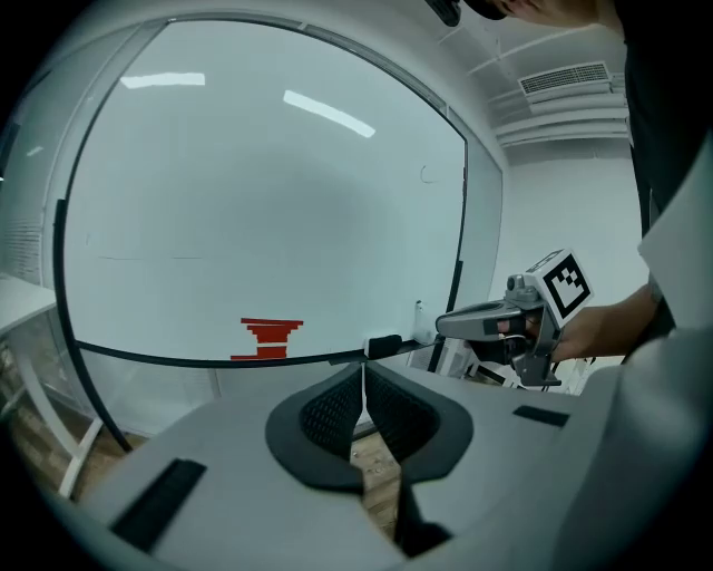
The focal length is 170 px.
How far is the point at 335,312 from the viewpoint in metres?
0.405

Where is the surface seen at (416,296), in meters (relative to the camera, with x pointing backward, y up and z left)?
(-0.538, -0.041, -0.189)

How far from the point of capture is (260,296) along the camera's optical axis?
31.1cm

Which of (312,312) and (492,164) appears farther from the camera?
(492,164)

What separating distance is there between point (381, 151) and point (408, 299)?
0.438 m

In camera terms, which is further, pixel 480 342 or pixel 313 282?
pixel 313 282

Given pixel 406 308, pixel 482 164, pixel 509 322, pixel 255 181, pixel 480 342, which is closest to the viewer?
pixel 509 322

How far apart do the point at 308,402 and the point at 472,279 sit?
1621 mm

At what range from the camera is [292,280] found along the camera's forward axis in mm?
339

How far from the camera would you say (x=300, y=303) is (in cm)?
35.7

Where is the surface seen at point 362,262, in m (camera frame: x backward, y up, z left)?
(-0.415, 0.052, -0.009)

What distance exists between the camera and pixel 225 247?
0.855 ft

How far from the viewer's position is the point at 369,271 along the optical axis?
42.9cm

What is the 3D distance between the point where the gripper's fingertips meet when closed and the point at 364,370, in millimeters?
11

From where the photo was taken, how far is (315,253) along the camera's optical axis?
0.352 metres

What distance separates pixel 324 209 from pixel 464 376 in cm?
231.2

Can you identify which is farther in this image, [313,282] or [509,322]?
[313,282]

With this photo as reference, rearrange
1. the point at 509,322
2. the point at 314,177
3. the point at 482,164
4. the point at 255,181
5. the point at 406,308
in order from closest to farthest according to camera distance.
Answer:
the point at 509,322 < the point at 255,181 < the point at 314,177 < the point at 406,308 < the point at 482,164

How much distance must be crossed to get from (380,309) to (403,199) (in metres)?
0.323

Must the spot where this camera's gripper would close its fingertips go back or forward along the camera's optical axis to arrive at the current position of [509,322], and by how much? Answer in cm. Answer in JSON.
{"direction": "forward", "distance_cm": 4.3}

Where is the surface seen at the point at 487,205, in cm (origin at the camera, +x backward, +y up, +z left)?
(-124.7, 71.9, -118.3)

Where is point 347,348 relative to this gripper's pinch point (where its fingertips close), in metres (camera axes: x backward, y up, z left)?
(-0.333, -0.125, 0.040)

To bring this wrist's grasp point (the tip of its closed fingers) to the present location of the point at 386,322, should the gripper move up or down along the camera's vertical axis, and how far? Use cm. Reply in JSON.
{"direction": "down", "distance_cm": 6.5}

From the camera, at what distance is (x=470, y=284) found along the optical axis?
1.311 metres

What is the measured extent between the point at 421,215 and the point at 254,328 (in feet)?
1.779

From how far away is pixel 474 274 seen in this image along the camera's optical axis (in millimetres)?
1309

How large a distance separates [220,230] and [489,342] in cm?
47.5
